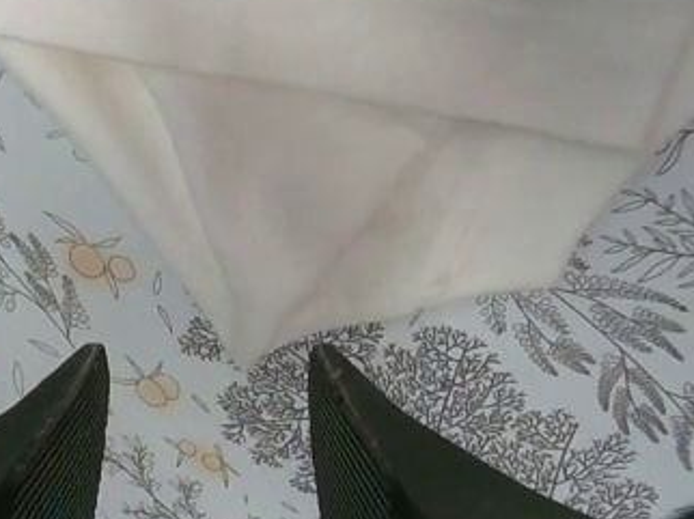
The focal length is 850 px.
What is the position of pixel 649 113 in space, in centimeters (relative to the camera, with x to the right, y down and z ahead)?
(6.5, -3.2, 19.5)

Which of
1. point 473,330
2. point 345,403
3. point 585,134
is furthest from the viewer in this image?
point 473,330

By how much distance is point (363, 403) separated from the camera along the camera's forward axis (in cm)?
11.4

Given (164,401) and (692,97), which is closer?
(692,97)

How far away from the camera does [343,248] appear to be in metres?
0.221

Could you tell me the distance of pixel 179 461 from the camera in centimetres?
27.0

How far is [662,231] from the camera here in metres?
0.208

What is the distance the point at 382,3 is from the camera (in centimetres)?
17.8

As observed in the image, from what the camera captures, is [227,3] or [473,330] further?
[473,330]

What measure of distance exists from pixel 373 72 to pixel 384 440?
105 millimetres

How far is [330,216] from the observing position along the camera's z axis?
0.701ft

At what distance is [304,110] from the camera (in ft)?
0.622

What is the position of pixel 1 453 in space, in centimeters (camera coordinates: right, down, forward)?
(-3.8, 2.2, 9.0)

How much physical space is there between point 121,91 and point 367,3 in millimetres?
57

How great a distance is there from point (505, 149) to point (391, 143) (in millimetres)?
27

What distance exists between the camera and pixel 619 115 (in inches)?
7.72

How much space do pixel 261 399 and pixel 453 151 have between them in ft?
0.313

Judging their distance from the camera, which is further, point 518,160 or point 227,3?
point 518,160

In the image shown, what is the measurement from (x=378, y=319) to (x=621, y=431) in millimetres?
70

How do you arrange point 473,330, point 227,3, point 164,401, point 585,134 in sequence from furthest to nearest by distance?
point 164,401, point 473,330, point 585,134, point 227,3

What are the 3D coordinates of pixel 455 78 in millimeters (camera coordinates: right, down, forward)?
(23, -39, 189)

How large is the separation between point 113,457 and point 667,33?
20.3 cm

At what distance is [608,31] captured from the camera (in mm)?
188
